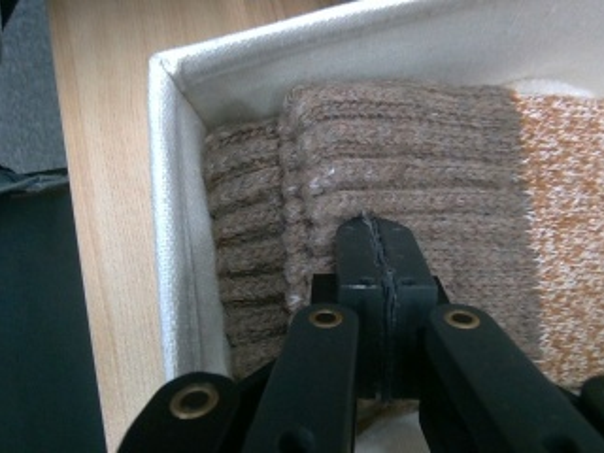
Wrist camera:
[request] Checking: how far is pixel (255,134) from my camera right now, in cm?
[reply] around 12.2 cm
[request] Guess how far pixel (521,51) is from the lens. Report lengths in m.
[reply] around 0.122 m
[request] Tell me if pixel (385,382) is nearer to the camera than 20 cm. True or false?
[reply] true
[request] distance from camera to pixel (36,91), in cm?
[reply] around 88.1 cm
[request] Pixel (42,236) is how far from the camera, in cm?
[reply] around 25.9 cm
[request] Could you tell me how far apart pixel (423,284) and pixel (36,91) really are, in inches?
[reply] around 40.3 in
